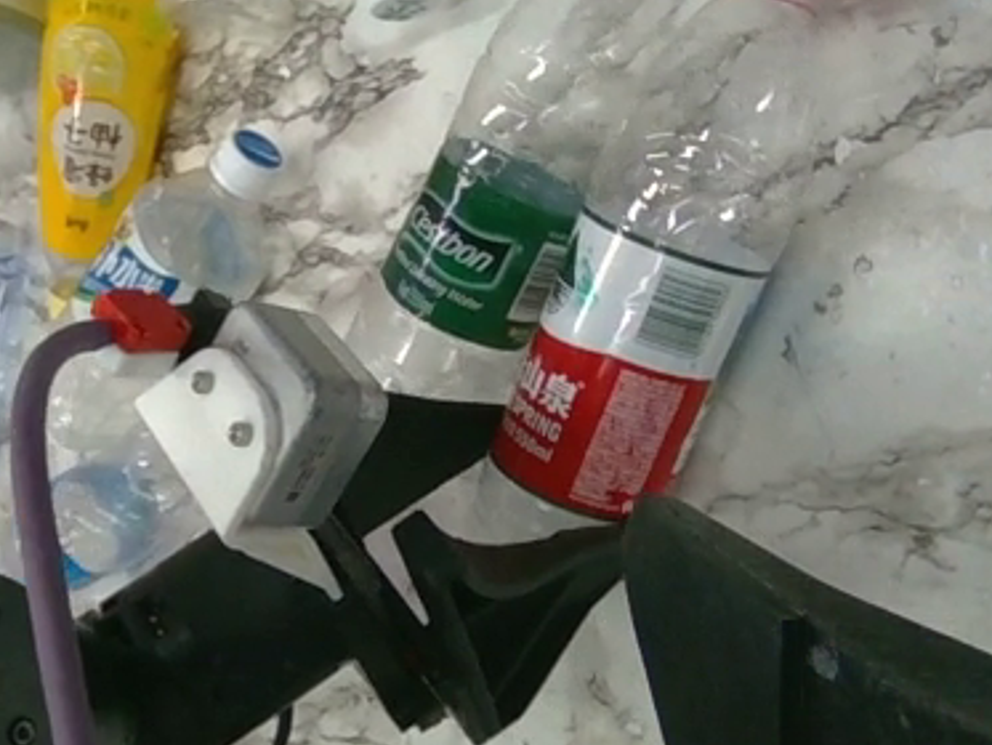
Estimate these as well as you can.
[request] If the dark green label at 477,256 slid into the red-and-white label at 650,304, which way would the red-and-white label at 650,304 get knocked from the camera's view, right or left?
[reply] Right.
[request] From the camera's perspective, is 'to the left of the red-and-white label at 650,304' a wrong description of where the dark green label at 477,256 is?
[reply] No.
